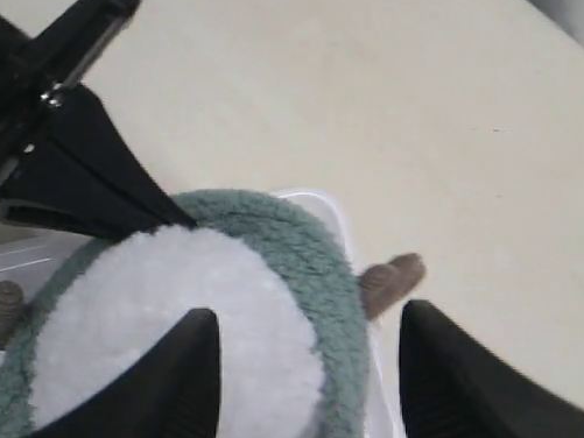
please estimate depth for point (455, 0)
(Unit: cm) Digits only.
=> 47
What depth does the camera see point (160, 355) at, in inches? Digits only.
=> 4
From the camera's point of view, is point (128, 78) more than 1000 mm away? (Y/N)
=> N
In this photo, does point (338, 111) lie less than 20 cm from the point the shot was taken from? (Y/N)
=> N
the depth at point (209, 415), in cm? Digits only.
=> 11
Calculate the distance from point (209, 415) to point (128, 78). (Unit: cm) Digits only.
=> 35
